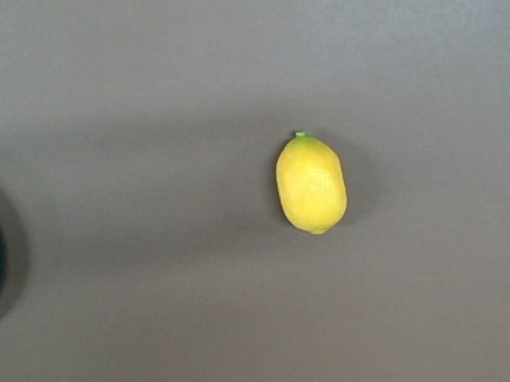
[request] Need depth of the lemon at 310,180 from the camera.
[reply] 501 millimeters
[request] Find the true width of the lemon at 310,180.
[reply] 57 millimeters
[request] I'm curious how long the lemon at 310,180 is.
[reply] 94 millimeters
